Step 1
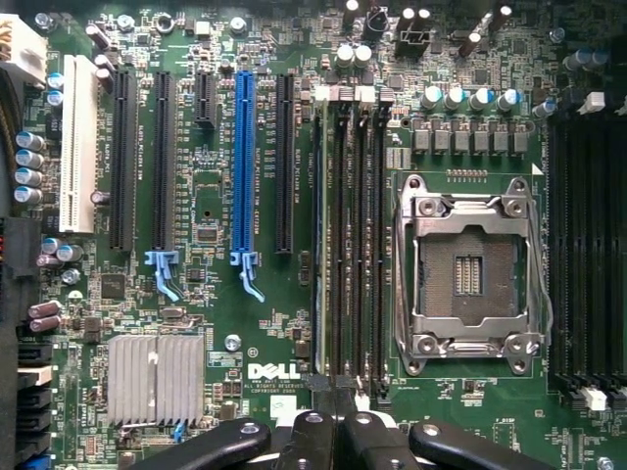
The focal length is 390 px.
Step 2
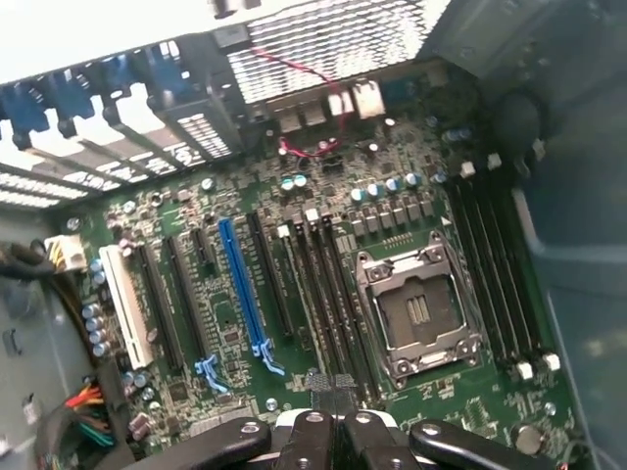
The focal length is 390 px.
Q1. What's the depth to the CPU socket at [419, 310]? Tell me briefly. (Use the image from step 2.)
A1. I'd say 28 cm.

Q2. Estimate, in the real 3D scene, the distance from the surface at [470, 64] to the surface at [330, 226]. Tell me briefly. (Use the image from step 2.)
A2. My estimate is 13 cm.

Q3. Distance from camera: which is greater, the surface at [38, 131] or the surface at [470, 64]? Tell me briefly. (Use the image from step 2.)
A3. Looks like the surface at [470, 64].

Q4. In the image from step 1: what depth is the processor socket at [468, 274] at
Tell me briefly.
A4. The processor socket at [468, 274] sits about 20 cm away.

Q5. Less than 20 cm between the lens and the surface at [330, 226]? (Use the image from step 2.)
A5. nope

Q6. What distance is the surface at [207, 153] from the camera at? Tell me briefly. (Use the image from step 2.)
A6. Depth: 25 cm.

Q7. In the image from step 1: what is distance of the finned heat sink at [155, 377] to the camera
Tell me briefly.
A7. Depth: 19 cm.

